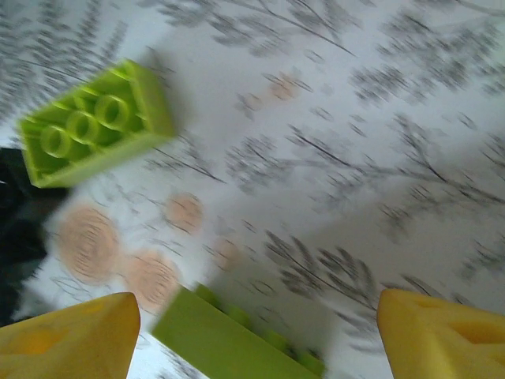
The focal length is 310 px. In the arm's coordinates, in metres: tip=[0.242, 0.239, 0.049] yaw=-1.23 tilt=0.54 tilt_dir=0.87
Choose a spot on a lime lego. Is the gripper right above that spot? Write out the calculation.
Lime lego: at (222, 342)
Spot straight below the gripper: (282, 276)
Error right in the picture ≈ -0.019 m
Error up in the picture ≈ -0.021 m
Picture right, in the arm's axes = (cos(yaw), sin(yaw)) = (cos(-1.23), sin(-1.23)) = (0.334, -0.942)
Picture up, in the arm's axes = (-sin(yaw), cos(yaw)) = (0.942, 0.334)
Move = error right · picture right + error up · picture up = -0.019 · (0.334, -0.942) + (-0.021) · (0.942, 0.334) = (-0.026, 0.011) m
New position = tip + move = (0.242, 0.239) + (-0.026, 0.011) = (0.216, 0.250) m
Length of the move = √((-0.026)² + 0.011²) = 0.028 m
Lined up (within 0.02 m)? 0.028 ≥ 0.02, so no
